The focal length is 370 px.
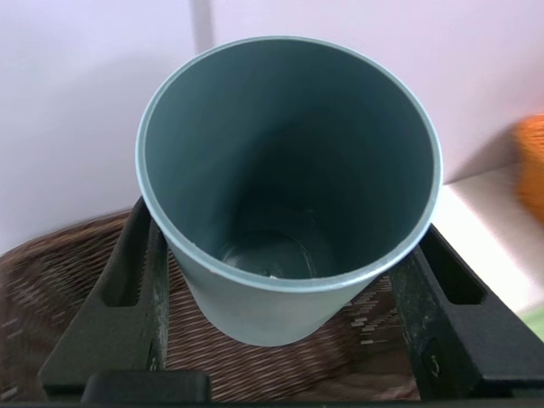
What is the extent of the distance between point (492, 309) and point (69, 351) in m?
0.09

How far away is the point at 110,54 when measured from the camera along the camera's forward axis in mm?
207

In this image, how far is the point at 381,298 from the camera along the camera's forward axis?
307 mm

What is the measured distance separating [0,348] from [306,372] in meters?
0.23

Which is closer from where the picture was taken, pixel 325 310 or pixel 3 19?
pixel 325 310

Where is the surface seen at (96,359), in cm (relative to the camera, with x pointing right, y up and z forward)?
(-3.4, -3.0, 6.8)

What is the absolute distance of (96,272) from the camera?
297 millimetres

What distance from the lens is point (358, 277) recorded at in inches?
2.85

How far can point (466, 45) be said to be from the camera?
0.31 m

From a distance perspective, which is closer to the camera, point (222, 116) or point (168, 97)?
point (168, 97)

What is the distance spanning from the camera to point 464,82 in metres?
0.34

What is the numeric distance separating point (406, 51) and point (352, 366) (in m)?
0.26

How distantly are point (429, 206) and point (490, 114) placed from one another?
1.243 ft

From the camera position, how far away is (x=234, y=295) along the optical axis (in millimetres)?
78

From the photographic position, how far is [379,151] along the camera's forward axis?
0.365ft

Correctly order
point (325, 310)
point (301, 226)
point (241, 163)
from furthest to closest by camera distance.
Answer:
1. point (301, 226)
2. point (241, 163)
3. point (325, 310)

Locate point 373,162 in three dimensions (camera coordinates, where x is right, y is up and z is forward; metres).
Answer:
(0.031, 0.013, 0.116)
